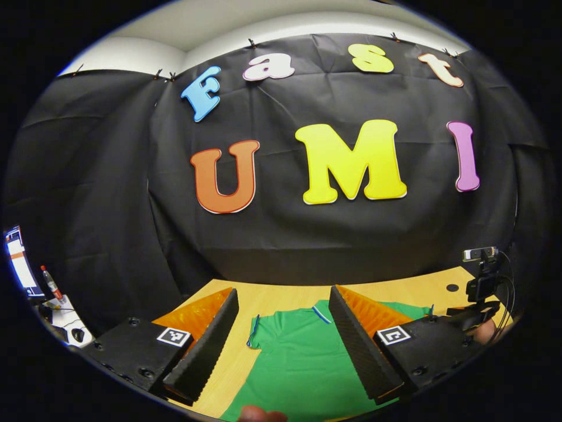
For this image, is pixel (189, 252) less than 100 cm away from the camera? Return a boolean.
True
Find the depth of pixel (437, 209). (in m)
Around 0.458 m
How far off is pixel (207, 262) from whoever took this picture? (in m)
Around 0.719 m
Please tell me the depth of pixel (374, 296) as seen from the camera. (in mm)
Around 457 mm
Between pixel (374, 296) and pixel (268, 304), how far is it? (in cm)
Around 32.7 cm
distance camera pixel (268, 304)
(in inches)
Around 20.5 in
